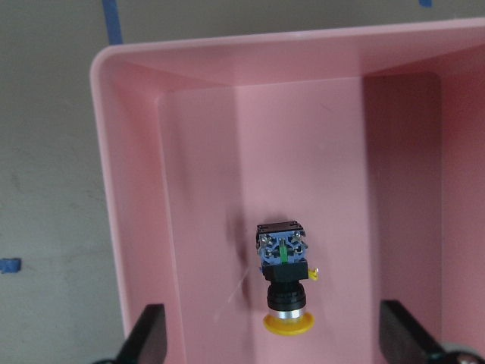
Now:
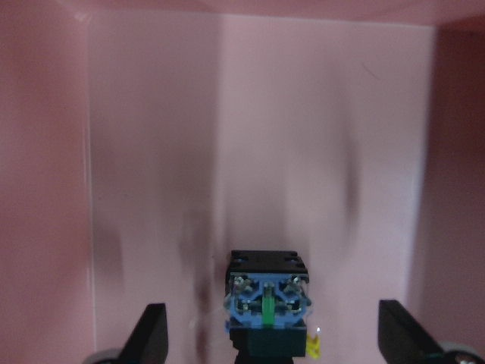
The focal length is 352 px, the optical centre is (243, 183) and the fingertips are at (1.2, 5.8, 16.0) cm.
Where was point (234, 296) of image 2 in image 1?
[263, 247]
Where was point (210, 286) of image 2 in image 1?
[246, 249]
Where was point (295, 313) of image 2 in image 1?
[299, 253]
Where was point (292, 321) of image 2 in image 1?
[298, 258]
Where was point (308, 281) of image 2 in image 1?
[304, 235]
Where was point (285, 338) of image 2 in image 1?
[295, 268]
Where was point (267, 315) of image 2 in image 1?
[283, 257]
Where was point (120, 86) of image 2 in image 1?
[179, 135]
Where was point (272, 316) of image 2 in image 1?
[286, 257]
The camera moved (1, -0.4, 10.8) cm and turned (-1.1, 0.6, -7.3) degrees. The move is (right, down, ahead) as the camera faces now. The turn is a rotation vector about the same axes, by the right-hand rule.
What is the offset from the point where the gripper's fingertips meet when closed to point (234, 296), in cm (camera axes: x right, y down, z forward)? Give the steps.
Match in image 1: (263, 247)
Lens distortion: small
Corrected for the turn = (263, 247) rotated by (1.1, -0.6, 7.3) degrees = (251, 242)
Disparity in y = 242 - 296 = -54 px
Pixels from centre = 242 - 183 = 59 px
Depth = (focal length * move down - pixels from centre * move ahead) / disparity = (352 * (-0.4) - 59 * 10.8) / (-54) = (-140.8 - 637.2) / (-54) = -778 / (-54) = 14.4 cm
Right of the camera = (x - centre x) * depth / focal length = (234 - 243) * 14.4 / 352 = -0.4 cm
Down from the camera = (y - centre y) * depth / focal length = (296 - 183) * 14.4 / 352 = 4.6 cm
Offset = (right, down, depth) - fingertips = (-0.4, 4.6, 14.4) - (1.2, 5.8, 16.0) = (-1.6, -1.2, -1.6) cm
Between the fingers? maybe
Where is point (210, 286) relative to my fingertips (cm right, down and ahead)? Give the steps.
Match in image 1: (246, 249)
Lens distortion: small
Corrected for the turn = (246, 249) rotated by (1.1, -0.6, 7.3) degrees = (234, 242)
Disparity in y = 242 - 286 = -44 px
Pixels from centre = 242 - 183 = 59 px
Depth = (focal length * move down - pixels from centre * move ahead) / disparity = (352 * (-0.4) - 59 * 10.8) / (-44) = (-140.8 - 637.2) / (-44) = -778 / (-44) = 17.7 cm
Right of the camera = (x - centre x) * depth / focal length = (210 - 243) * 17.7 / 352 = -1.7 cm
Down from the camera = (y - centre y) * depth / focal length = (286 - 183) * 17.7 / 352 = 5.2 cm
Offset = (right, down, depth) - fingertips = (-1.7, 5.2, 17.7) - (1.2, 5.8, 16.0) = (-2.9, -0.6, 1.7) cm
Between the fingers? no
